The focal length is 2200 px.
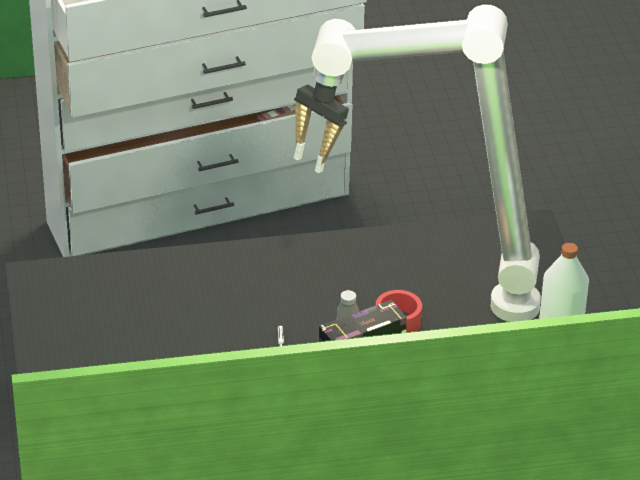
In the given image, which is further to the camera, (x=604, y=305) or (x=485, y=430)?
(x=604, y=305)

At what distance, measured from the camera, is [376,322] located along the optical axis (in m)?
4.227

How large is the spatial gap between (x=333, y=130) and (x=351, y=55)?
182 millimetres

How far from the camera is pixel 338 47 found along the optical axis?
4.227 meters

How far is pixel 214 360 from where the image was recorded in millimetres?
3667

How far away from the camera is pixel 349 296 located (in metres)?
4.389

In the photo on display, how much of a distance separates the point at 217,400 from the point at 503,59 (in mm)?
933

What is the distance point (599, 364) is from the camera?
3.828 m

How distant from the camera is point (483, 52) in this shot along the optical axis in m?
4.140

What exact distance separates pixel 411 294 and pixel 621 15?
7.739 feet

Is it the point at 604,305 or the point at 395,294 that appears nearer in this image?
the point at 395,294

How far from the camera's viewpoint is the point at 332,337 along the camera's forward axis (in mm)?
4191

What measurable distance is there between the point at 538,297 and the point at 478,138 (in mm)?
1634

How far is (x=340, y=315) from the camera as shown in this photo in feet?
14.449

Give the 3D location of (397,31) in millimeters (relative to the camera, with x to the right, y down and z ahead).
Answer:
(148, -399, 4205)

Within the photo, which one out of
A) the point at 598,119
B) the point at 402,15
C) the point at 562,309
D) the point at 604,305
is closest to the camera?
the point at 562,309

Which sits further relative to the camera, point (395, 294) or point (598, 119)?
point (598, 119)

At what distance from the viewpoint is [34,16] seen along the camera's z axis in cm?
535.6

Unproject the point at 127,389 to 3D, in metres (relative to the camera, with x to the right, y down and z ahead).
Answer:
(-0.321, 0.250, 3.670)

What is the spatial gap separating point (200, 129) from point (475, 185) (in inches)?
30.58

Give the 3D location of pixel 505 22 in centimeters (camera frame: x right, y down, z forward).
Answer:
(35.2, -41.2, 416.8)

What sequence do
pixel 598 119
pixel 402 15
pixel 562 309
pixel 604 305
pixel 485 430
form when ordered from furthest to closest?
pixel 402 15 → pixel 598 119 → pixel 604 305 → pixel 562 309 → pixel 485 430

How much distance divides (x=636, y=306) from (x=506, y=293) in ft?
3.738
